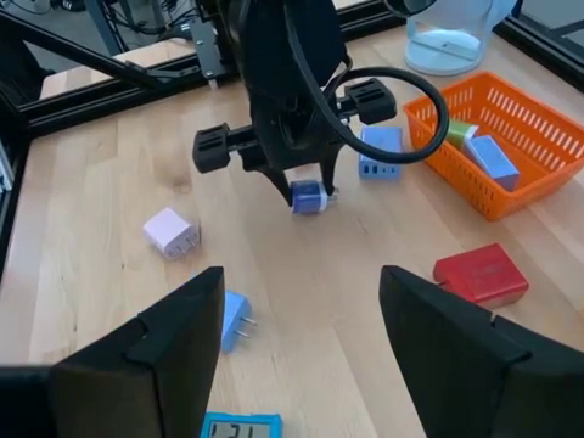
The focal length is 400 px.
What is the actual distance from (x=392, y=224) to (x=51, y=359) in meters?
0.354

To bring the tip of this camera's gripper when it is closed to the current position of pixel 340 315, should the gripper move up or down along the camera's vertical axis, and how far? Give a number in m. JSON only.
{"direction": "down", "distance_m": 0.067}

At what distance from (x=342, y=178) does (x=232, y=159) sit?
141 millimetres

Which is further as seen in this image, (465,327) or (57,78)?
(57,78)

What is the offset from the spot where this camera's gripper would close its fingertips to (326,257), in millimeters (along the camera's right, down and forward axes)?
(29, 20, 281)

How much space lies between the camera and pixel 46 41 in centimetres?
49.7

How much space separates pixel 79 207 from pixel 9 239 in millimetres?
94

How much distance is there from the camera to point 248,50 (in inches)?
8.99

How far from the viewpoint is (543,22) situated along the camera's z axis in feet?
6.883

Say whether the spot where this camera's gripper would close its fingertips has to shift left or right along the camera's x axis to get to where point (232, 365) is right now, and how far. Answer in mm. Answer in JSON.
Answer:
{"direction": "left", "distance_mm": 55}

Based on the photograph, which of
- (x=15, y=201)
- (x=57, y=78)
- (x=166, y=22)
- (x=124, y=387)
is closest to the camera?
(x=124, y=387)

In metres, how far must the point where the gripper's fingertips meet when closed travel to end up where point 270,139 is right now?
0.201

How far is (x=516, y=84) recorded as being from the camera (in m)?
0.515

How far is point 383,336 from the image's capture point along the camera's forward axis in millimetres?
336

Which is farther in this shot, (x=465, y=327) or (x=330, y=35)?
(x=330, y=35)

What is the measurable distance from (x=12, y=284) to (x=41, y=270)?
34mm

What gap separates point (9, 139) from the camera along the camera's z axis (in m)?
0.558

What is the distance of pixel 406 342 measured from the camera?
0.091 metres

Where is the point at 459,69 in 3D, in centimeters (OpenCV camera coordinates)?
(22.3, -20.0, 53.9)

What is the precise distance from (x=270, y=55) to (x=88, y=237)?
33.3cm

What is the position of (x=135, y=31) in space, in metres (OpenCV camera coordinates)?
(-0.845, -1.015, 2.072)

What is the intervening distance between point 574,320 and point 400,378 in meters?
0.147

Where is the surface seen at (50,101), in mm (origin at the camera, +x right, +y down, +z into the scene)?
(-382, -186, 599)

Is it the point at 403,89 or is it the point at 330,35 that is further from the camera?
the point at 403,89

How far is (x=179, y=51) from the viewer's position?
686 mm

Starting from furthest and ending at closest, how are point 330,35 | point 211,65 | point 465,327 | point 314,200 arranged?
point 211,65 → point 314,200 → point 330,35 → point 465,327

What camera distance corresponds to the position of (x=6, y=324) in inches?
15.26
